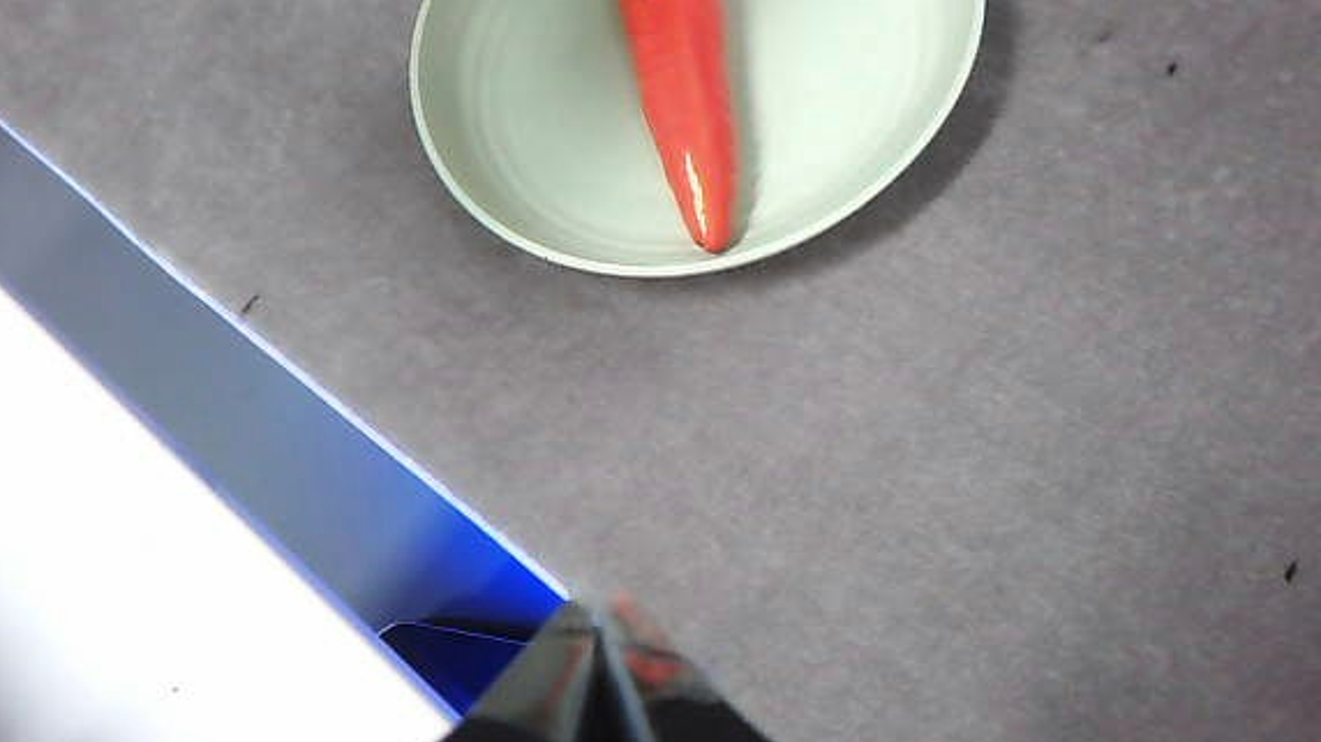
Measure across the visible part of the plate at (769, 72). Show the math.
Real span ~ 19.4 cm
Edges: (409, 72), (968, 72)
Span in the image = 968 - 409 = 559 px
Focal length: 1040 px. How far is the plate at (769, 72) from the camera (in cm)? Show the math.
Depth = focal length * real span / span in the image = 1040 * 19.4 / 559 = 36.1 cm
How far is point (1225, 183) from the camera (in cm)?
32.1
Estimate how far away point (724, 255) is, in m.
0.340
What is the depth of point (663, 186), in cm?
36.6
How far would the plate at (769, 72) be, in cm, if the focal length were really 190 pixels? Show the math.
Depth = focal length * real span / span in the image = 190 * 19.4 / 559 = 6.6 cm
